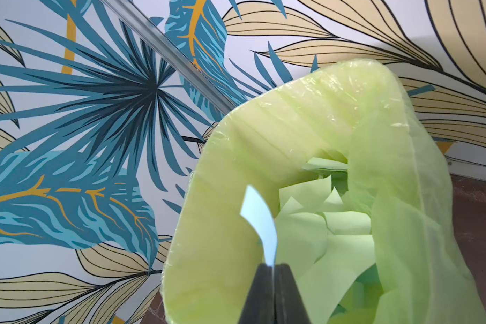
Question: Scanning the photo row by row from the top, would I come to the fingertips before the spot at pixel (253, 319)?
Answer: Yes.

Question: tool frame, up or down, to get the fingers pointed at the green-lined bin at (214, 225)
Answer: Go down.

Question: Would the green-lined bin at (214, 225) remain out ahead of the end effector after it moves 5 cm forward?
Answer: Yes

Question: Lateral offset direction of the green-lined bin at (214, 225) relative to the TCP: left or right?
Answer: Left, no doubt.

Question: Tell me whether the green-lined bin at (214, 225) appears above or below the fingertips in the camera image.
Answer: In the camera image, the green-lined bin at (214, 225) is above the fingertips.

